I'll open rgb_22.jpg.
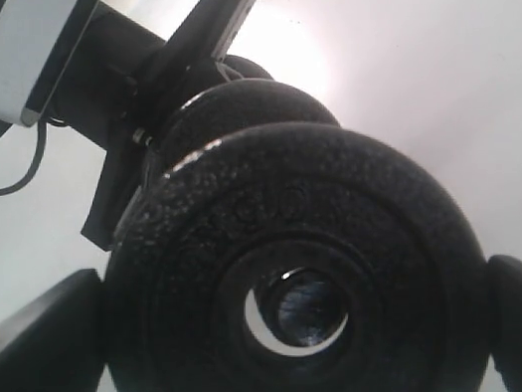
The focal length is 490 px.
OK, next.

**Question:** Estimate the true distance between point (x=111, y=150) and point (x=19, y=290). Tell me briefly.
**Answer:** Roughly 39.9 centimeters in a straight line.

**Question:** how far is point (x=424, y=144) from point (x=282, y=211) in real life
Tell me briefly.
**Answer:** Roughly 23.2 centimeters in a straight line.

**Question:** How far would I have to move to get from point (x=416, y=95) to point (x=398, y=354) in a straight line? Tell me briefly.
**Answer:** Roughly 26.4 centimeters.

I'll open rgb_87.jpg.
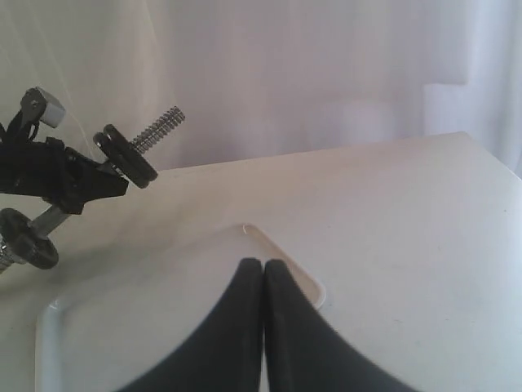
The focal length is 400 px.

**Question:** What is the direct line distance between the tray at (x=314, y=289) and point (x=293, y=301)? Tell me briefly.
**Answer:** Roughly 34.4 centimeters.

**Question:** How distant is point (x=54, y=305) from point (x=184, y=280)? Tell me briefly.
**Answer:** Roughly 15.4 centimeters in a straight line.

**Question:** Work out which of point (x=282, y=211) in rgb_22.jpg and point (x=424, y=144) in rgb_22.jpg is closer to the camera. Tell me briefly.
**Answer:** I'd say point (x=282, y=211) in rgb_22.jpg.

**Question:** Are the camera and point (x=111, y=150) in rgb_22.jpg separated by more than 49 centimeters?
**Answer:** No

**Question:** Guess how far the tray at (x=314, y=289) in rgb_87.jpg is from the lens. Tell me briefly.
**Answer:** About 41.8 centimeters.

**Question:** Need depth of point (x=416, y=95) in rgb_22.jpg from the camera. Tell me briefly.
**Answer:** The depth is 32.9 centimeters.

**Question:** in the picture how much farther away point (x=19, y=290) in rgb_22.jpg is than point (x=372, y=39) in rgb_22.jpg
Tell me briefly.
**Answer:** Roughly 19.5 centimeters.

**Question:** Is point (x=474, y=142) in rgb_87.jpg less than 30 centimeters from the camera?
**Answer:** No

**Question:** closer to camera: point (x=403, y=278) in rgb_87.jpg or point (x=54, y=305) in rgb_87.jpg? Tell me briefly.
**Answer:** I'd say point (x=403, y=278) in rgb_87.jpg.

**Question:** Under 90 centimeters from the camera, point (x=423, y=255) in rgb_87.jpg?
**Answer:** Yes

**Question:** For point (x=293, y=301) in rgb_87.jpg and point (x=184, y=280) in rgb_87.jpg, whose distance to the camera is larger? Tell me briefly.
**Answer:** Farther: point (x=184, y=280) in rgb_87.jpg

